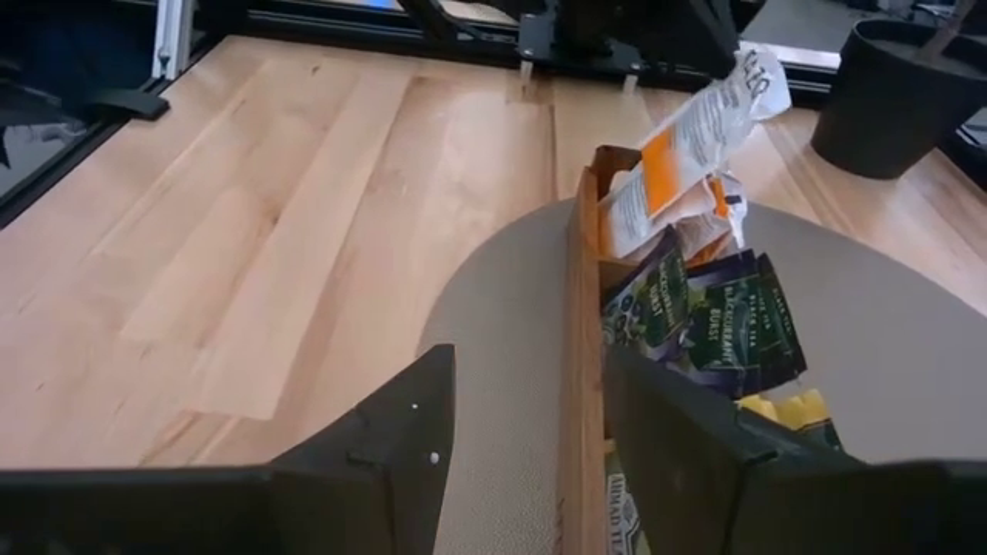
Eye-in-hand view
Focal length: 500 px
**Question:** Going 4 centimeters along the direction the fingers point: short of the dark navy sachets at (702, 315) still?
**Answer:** yes

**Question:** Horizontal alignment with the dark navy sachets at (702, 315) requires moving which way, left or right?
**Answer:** Right, no doubt.

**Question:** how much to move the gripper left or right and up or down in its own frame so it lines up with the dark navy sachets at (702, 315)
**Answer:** You'd move 8.3 centimeters right and 3.6 centimeters down.

